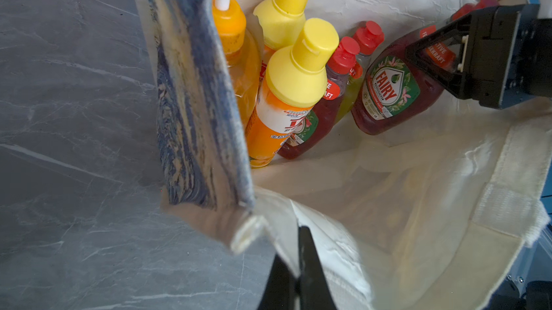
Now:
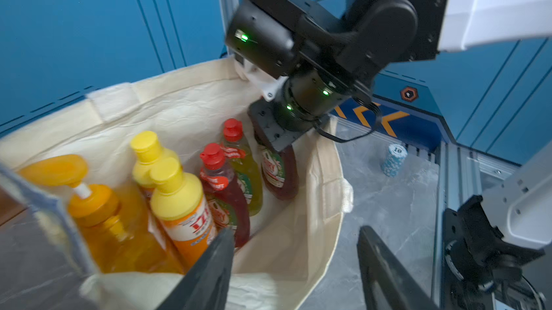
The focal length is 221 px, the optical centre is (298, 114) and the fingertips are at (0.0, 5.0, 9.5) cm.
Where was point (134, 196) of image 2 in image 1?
[254, 43]
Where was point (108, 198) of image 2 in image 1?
[243, 29]
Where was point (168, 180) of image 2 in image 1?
[321, 53]
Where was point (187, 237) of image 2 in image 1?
[276, 127]
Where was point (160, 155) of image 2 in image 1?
[301, 12]
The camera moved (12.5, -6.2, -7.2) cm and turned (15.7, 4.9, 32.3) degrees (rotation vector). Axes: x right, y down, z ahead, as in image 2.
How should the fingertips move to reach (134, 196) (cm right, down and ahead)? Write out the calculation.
Same point in image 1: (254, 43)
Lens distortion: small
With the camera's turn undone = (254, 43) rotated by (-15.7, -4.9, -32.3) degrees = (222, 141)
Shift in x = 222 − 134 = 88 px
Pixels from centre = 222 − 298 = -76 px
Depth = (focal length × move right − pixels from centre × move ahead) ÷ shift = (221 × 12.5 − (-76) × (-7.2)) ÷ 88 = (2762.5 − 547.2) ÷ 88 = 2215.3 ÷ 88 = 25.2 cm
Right of the camera ≈ -18.7 cm
Down from the camera ≈ 8.8 cm
From the fingertips = (right, down, depth) − fingertips = (-18.7, 8.8, 25.2) − (0.0, 5.0, 9.5) = (-18.7, 3.8, 15.7) cm
Would closing now pinch that exact spot? no
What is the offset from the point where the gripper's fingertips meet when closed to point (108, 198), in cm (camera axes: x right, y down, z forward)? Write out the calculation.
Same point in image 1: (243, 29)
Lens distortion: small
With the camera's turn undone = (243, 29) rotated by (-15.7, -4.9, -32.3) degrees = (206, 135)
Shift in x = 206 − 108 = 98 px
Pixels from centre = 206 − 298 = -92 px
Depth = (focal length × move right − pixels from centre × move ahead) ÷ shift = (221 × 12.5 − (-92) × (-7.2)) ÷ 98 = (2762.5 − 662.4) ÷ 98 = 2100.1 ÷ 98 = 21.4 cm
Right of the camera ≈ -18.3 cm
Down from the camera ≈ 7.7 cm
From the fingertips = (right, down, depth) − fingertips = (-18.3, 7.7, 21.4) − (0.0, 5.0, 9.5) = (-18.3, 2.7, 11.9) cm
Would closing now pinch that exact spot? no
